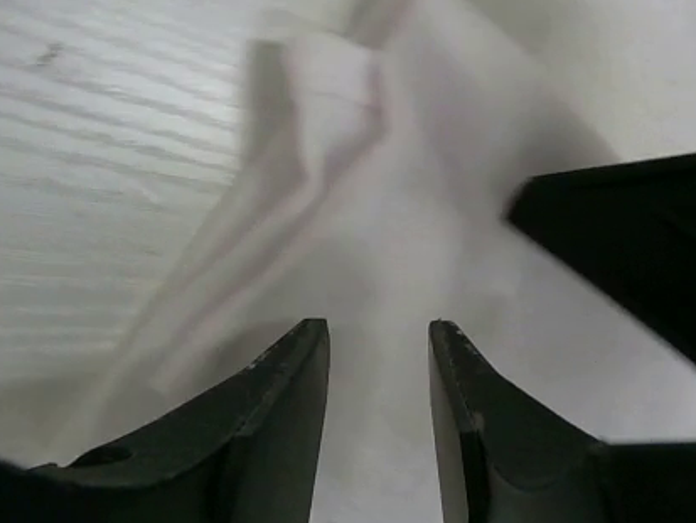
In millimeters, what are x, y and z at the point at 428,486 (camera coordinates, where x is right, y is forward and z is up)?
(24, 196, -68)

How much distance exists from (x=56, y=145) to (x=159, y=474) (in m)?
0.085

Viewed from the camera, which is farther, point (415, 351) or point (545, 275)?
point (545, 275)

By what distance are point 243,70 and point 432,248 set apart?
7.0 centimetres

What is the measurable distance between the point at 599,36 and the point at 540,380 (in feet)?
0.401

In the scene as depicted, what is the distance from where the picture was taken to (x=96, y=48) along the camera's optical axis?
0.130m

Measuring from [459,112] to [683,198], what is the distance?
0.062 m

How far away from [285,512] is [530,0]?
0.553 ft

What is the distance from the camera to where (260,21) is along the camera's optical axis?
0.149 metres

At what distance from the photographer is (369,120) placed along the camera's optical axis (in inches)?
6.54

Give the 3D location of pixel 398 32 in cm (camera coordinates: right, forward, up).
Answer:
(1.3, 16.4, 5.7)

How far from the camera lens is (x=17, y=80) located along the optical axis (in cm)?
12.3

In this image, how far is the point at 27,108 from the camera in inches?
4.90

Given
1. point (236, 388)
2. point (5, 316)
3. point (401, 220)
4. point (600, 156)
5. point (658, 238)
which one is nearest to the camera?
point (236, 388)

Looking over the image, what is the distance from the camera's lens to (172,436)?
3.31 inches

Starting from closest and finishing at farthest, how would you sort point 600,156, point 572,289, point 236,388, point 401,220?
point 236,388
point 401,220
point 600,156
point 572,289

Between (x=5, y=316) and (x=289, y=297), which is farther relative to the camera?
(x=289, y=297)

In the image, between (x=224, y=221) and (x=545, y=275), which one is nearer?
(x=224, y=221)

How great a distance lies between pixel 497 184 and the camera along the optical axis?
189 millimetres

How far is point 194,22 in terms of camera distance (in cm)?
14.1

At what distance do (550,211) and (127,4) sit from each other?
0.105 metres

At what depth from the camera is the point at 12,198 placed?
125mm

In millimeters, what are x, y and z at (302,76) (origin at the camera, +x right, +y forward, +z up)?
(-10, 151, 42)
